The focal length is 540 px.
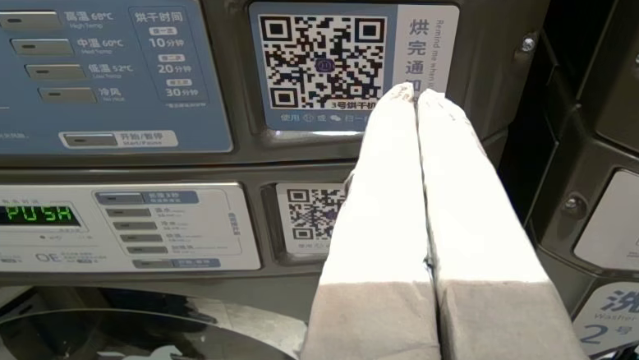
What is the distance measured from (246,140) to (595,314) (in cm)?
35.3

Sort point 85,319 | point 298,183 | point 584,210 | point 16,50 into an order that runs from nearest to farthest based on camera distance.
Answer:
point 16,50 < point 298,183 < point 584,210 < point 85,319

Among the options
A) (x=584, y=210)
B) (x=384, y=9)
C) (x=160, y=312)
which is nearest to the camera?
(x=384, y=9)

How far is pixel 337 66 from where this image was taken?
271mm

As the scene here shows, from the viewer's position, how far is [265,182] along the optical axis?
0.342 m

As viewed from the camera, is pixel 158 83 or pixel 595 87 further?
pixel 595 87

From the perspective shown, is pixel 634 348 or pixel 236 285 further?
pixel 634 348

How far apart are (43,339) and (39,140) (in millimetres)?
383

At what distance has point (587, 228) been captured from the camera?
38.7cm

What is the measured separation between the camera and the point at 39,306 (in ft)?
1.706

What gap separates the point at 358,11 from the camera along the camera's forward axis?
24.4cm

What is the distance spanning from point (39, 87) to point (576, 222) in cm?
35.9

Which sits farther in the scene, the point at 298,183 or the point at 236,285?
the point at 236,285

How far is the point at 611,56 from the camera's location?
11.78 inches

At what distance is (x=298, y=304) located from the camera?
0.477 meters

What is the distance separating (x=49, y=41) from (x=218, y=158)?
10.5 cm

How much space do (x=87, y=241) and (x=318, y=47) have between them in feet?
0.765

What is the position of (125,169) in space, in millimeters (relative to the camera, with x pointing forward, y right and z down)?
(333, -114, -7)

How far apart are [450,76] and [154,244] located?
0.788ft

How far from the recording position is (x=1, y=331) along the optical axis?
0.621 meters

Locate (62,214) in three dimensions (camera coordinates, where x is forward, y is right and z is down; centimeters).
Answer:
(37.1, -16.7, 2.2)

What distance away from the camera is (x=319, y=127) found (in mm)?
306

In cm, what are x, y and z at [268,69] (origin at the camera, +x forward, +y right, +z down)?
(27.4, -2.5, -5.6)
